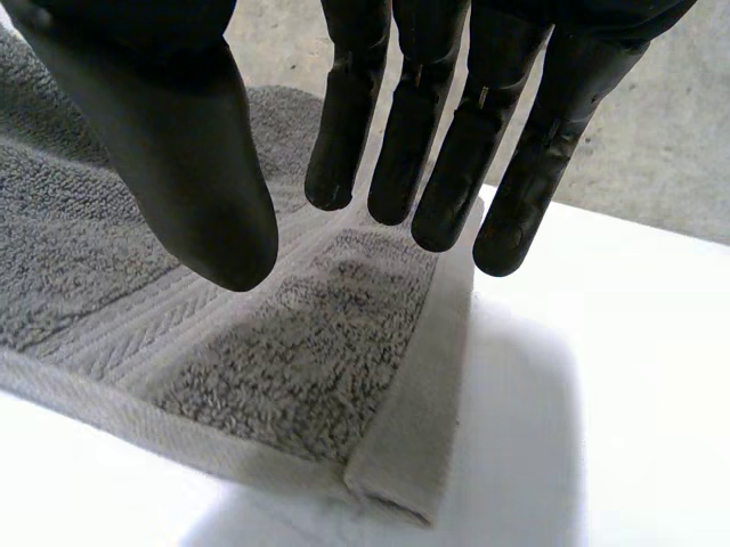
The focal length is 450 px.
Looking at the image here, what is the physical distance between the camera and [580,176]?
0.535 metres

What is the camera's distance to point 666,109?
480mm

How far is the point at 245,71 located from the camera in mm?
708

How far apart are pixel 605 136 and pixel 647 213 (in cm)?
10.2

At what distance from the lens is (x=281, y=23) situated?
658 mm

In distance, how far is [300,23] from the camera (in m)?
0.644

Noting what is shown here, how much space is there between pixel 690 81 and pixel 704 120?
0.043 m

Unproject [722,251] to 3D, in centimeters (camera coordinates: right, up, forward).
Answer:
(37.7, 1.9, 46.4)

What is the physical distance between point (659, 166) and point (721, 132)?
6.1 cm

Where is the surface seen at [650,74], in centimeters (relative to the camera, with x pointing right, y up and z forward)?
(31.2, 21.0, 47.9)

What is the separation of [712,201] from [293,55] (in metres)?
0.568

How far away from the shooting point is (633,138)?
0.501 m

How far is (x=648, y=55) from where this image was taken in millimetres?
475

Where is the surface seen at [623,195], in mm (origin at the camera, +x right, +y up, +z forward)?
(306, 87, 520)

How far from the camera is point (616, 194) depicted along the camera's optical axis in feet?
1.715

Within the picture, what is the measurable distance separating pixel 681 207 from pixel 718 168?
5.1 cm

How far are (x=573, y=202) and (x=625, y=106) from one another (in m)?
0.117

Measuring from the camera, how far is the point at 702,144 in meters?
0.475
